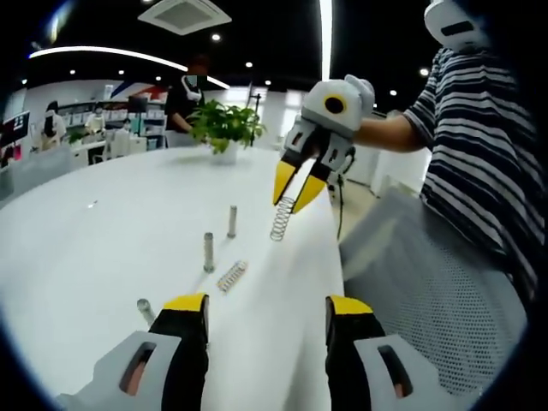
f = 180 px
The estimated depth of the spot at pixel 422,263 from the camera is 17.6 cm.
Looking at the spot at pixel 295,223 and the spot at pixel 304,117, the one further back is the spot at pixel 295,223.
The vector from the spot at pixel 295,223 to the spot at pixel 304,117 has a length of 24.8 cm.
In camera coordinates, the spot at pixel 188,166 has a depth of 74.9 cm.
